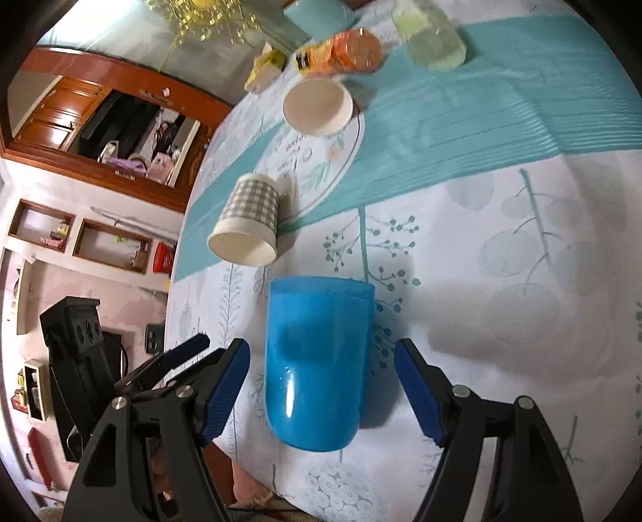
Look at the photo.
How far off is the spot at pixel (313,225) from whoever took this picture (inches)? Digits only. 8.9
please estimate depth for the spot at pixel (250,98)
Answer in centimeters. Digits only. 54.3
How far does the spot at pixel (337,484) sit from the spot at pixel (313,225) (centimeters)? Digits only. 22.8
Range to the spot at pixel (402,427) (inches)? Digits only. 5.0
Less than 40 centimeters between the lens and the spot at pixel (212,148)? No
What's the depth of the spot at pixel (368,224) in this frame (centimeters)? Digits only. 18.2
